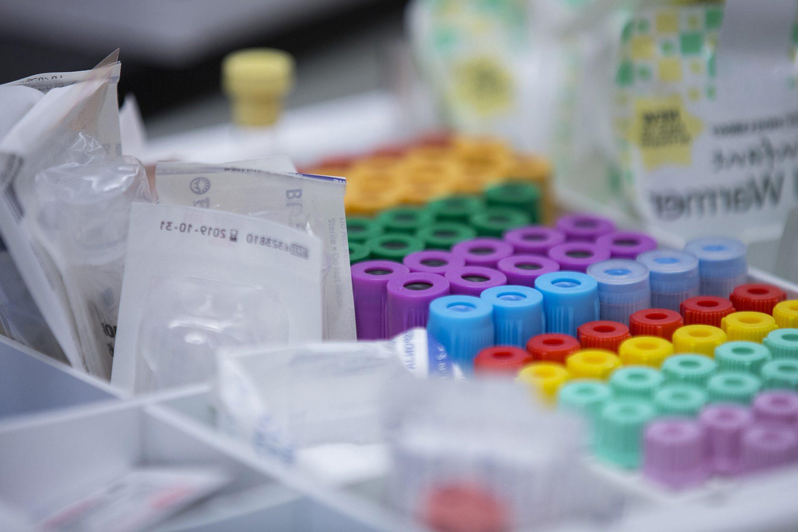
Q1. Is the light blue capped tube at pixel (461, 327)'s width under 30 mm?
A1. Yes.

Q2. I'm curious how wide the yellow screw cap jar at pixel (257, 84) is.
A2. 32 mm.

